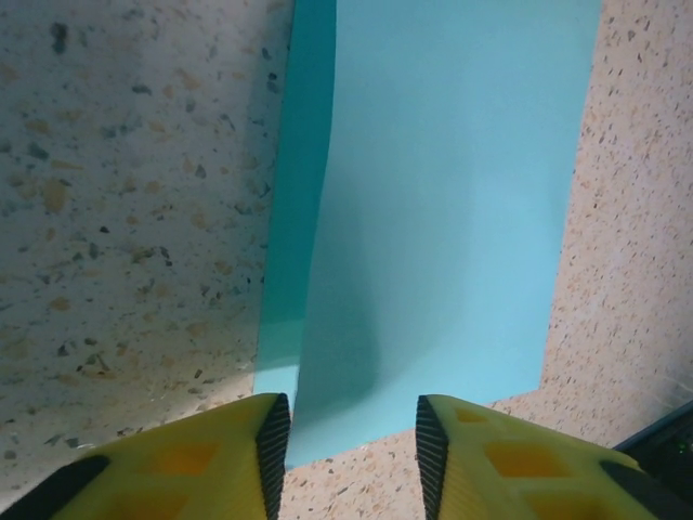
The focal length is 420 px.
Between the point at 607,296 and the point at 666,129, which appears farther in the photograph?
the point at 607,296

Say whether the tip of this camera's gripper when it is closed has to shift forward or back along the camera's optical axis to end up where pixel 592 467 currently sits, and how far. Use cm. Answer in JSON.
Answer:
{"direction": "back", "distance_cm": 3.3}

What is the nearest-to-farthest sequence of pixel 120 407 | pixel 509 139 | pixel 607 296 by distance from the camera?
pixel 120 407, pixel 509 139, pixel 607 296

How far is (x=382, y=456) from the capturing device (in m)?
0.147

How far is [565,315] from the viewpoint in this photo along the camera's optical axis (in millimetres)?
188

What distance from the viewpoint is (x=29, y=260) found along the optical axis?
71 mm

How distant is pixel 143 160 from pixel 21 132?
0.058 ft

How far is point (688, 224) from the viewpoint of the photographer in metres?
0.233

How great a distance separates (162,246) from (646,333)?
285 mm

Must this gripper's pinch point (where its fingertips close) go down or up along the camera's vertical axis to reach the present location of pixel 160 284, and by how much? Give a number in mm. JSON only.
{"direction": "up", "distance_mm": 29}

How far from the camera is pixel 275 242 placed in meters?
0.096

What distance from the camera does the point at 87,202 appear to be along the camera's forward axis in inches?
2.87

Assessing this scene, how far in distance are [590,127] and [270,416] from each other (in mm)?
145

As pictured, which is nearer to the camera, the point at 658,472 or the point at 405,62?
the point at 405,62

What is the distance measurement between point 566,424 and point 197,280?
22.9cm

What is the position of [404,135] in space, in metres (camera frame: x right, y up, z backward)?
(0.014, 0.030, -0.102)

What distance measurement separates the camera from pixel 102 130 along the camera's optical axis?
71 mm

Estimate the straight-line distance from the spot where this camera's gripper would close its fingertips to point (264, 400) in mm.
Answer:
21

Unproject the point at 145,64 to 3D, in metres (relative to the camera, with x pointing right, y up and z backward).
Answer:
(-0.034, 0.033, -0.071)

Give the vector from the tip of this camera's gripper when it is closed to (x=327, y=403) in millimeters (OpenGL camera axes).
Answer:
(-6, -4, -18)

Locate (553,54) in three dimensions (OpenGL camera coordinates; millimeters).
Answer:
(61, 60, -123)

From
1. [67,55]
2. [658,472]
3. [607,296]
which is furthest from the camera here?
[658,472]

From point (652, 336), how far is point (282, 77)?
287mm

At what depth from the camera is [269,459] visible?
0.081 m

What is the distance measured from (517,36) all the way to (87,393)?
13.4 cm

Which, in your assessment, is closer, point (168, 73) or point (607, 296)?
point (168, 73)

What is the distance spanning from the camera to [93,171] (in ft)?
0.236
